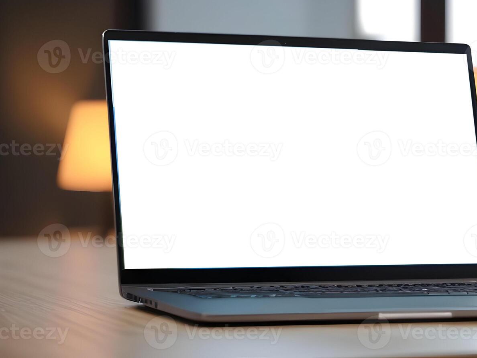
The screen bezel at (295, 271) is how far from the camera? Roughly is fine.
Its depth is about 80 cm.
Measure the straight-line distance from the laptop keyboard at (359, 291) to the screen bezel at (295, 271). Roughly is fine.
I get 7 cm.
closest to cam between the lamp at (87, 155) and the laptop?
The laptop is in front.
Depth estimate for the laptop keyboard, please. Roughly is fine.
The depth is 75 cm.
